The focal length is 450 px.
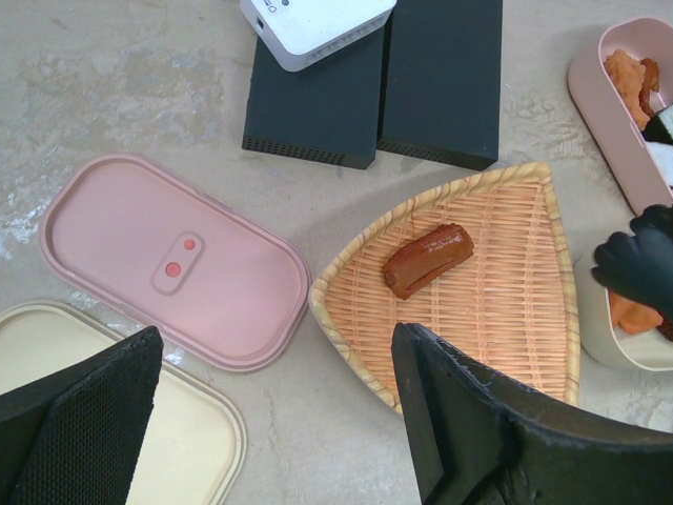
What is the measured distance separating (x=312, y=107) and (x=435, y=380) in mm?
272

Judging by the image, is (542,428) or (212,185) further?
(212,185)

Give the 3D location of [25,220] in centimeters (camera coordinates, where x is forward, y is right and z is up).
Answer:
(29.5, -21.3, 2.2)

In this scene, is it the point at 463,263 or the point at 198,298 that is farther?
the point at 463,263

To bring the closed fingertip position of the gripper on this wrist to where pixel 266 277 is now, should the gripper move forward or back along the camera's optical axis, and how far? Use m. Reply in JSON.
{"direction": "forward", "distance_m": 0.180}

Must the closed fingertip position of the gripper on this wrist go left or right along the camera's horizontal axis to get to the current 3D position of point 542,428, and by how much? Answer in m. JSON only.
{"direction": "right", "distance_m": 0.048}

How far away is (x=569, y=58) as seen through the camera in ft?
1.458

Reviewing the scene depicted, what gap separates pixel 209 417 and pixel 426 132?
0.265 meters

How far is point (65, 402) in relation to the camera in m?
0.079

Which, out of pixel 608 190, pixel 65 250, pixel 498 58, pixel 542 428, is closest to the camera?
pixel 542 428

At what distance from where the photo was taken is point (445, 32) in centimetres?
38.2

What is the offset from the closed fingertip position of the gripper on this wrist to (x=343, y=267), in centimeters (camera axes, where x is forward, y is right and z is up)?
(14.1, 2.1, 1.6)

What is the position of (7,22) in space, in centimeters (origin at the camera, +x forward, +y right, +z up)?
(31.7, -24.3, 17.0)

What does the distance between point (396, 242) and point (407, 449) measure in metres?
0.153

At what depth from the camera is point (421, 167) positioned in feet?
1.249

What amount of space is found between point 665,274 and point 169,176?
31.7 centimetres

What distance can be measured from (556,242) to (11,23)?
0.447 meters

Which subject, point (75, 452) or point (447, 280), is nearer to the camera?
point (75, 452)

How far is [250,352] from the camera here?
31.5 cm

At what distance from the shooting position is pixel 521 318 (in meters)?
0.367

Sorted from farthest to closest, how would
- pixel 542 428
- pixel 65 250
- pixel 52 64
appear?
1. pixel 52 64
2. pixel 65 250
3. pixel 542 428

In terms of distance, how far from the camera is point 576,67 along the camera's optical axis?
420 millimetres

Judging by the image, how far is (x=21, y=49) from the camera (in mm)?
316

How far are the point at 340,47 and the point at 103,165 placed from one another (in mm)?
197

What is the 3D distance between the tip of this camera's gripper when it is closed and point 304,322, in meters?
0.186

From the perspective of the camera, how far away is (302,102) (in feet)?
1.105

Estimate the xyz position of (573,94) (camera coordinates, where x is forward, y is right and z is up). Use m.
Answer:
(0.429, 0.218, 0.146)
